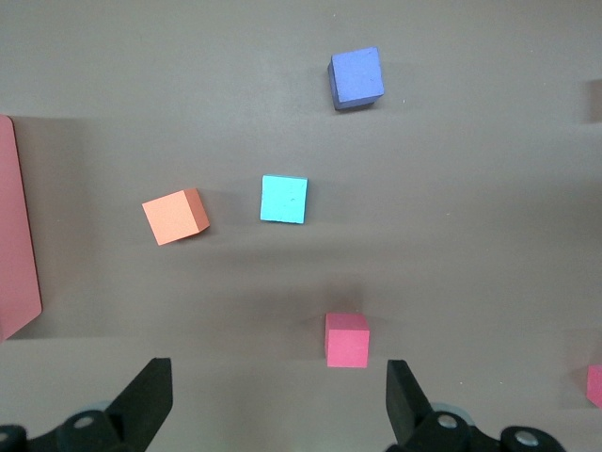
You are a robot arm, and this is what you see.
Query: Compared with the left side of the image, does the right side show less or more of the orange block at (176, 216)?
Result: less
Query: In standard image coordinates, where y grows downward, which of the orange block at (176, 216) or the pink block at (348, 331) has the smaller y value?
Result: the orange block
Query: Should a gripper that must stay clear of the pink block at (348, 331) avoid moving left from the orange block at (176, 216), as seen by the camera?
Result: no
